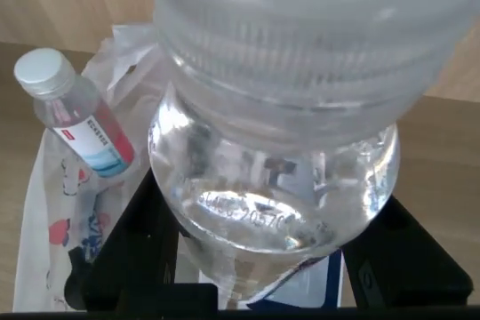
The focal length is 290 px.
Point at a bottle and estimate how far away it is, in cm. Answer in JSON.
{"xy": [72, 110], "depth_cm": 25.8}
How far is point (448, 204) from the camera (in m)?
0.362
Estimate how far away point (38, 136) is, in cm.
40.3
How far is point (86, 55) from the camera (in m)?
0.446
